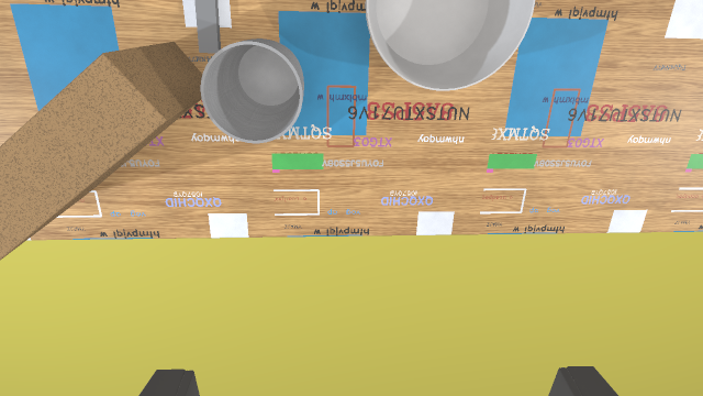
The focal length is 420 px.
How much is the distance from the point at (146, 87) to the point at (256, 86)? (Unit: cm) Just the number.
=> 17.4
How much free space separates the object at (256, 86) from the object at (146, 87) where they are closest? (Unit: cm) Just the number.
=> 2.3
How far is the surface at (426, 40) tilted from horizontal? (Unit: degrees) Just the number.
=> 0
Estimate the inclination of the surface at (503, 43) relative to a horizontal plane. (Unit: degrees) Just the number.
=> 82
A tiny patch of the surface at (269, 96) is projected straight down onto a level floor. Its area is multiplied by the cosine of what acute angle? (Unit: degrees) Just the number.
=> 0
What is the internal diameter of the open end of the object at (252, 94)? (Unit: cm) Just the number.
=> 8.6
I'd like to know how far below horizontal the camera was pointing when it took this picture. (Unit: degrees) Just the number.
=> 67
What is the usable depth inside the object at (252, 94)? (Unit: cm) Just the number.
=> 14.1
